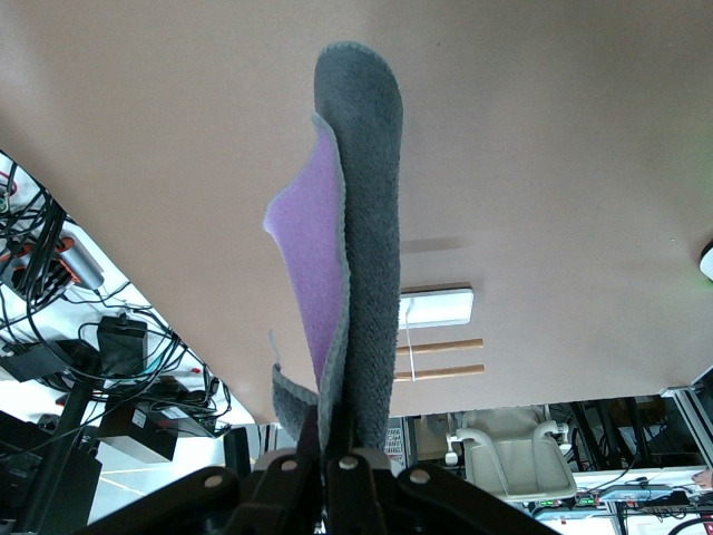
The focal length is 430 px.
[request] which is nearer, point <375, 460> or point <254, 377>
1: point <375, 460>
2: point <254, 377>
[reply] 1
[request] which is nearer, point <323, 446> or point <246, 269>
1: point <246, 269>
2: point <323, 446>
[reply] 2
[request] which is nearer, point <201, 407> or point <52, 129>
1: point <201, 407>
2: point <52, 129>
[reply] 2
